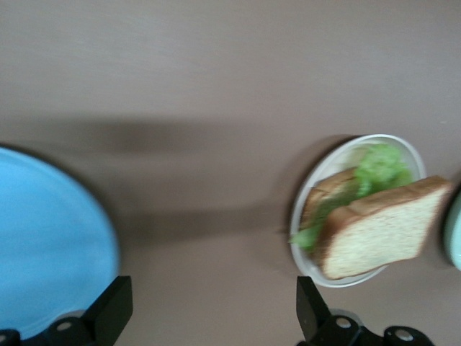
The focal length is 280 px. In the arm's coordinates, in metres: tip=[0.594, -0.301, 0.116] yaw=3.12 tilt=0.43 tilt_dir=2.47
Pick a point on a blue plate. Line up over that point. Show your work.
Blue plate: pixel (60, 250)
Where the gripper would land: (178, 200)
Gap right in the picture ~ -0.107 m
Gap up in the picture ~ -0.025 m
Picture right, in the arm's axes = (cos(yaw), sin(yaw)) = (cos(3.12), sin(3.12)) = (-1.000, 0.022)
Picture up, in the arm's axes = (-sin(yaw), cos(yaw)) = (-0.022, -1.000)
Move = gap right * picture right + gap up * picture up = -0.107 * (-1.000, 0.022) + (-0.025) * (-0.022, -1.000) = (0.108, 0.023) m
Target = tip + move = (0.594, -0.301) + (0.108, 0.023) = (0.702, -0.278) m
Distance to move = sqrt(0.108**2 + 0.023**2) = 0.110 m
Lined up before the move (within 0.02 m)? 0.110 >= 0.02, so no
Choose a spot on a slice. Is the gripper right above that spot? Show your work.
Slice: pixel (382, 230)
Where the gripper would land: (178, 200)
Gap right in the picture ~ 0.196 m
Gap up in the picture ~ -0.040 m
Picture right, in the arm's axes = (cos(yaw), sin(yaw)) = (cos(3.12), sin(3.12)) = (-1.000, 0.022)
Picture up, in the arm's axes = (-sin(yaw), cos(yaw)) = (-0.022, -1.000)
Move = gap right * picture right + gap up * picture up = 0.196 * (-1.000, 0.022) + (-0.040) * (-0.022, -1.000) = (-0.195, 0.044) m
Target = tip + move = (0.594, -0.301) + (-0.195, 0.044) = (0.399, -0.257) m
Distance to move = sqrt((-0.195)**2 + 0.044**2) = 0.200 m
Lined up (within 0.02 m)? 0.200 >= 0.02, so no
